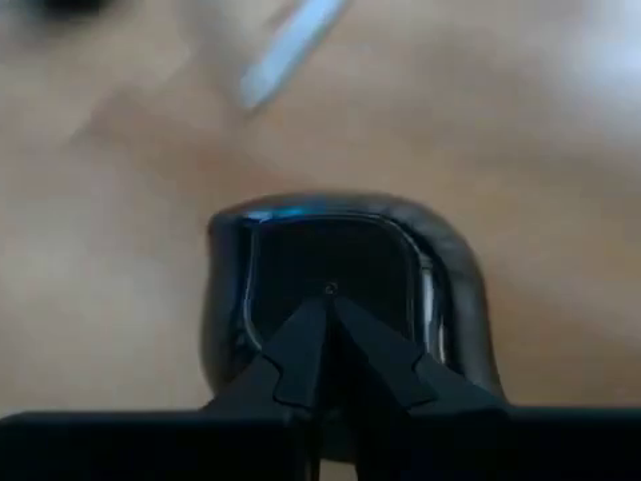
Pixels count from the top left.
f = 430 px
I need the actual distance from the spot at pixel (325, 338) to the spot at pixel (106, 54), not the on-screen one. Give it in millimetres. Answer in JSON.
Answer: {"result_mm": 186}
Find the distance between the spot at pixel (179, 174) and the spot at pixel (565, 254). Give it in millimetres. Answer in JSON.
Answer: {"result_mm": 134}
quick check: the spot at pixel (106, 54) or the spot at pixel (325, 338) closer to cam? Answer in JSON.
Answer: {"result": "spot at pixel (325, 338)"}
